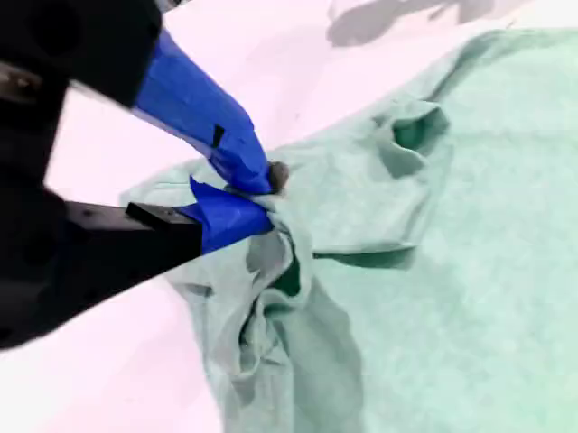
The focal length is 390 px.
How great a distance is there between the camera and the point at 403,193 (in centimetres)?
18.5

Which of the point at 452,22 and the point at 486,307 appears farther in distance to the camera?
the point at 452,22

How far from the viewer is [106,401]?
22.4cm

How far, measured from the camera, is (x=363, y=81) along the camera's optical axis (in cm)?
28.3

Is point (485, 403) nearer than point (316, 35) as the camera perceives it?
Yes

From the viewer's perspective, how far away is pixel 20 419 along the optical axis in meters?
0.254

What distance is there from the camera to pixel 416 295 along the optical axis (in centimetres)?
15.9

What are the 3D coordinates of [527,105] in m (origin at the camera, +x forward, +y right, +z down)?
(0.185, 0.102, -0.053)

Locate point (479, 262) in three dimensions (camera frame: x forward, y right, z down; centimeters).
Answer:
(15.3, 6.6, 2.3)

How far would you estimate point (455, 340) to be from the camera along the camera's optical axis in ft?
0.466

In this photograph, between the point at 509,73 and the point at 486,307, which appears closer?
the point at 486,307

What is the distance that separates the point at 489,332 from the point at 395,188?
0.266 feet

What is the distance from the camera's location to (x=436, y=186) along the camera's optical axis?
7.19 inches

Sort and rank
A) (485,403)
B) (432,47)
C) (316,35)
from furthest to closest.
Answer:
(316,35)
(432,47)
(485,403)

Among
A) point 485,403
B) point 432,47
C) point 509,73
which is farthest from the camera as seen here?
point 432,47

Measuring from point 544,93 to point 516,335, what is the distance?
0.124 meters

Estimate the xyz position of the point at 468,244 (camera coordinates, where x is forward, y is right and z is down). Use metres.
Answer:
(0.159, 0.065, 0.016)

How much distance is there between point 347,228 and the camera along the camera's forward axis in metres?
0.187

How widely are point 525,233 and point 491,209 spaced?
1.7 cm

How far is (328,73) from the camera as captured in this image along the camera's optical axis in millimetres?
317

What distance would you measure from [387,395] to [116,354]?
0.593ft

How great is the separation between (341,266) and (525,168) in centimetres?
9.1

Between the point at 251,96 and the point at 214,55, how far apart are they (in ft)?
0.518
